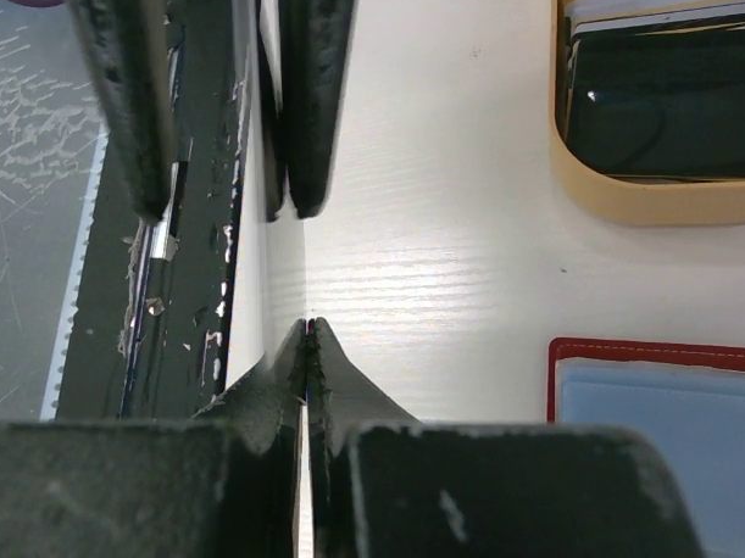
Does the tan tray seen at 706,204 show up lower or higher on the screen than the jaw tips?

Higher.

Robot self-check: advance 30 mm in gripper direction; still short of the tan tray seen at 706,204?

Yes.

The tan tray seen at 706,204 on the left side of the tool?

No.

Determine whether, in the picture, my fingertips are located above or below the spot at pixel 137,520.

Above.

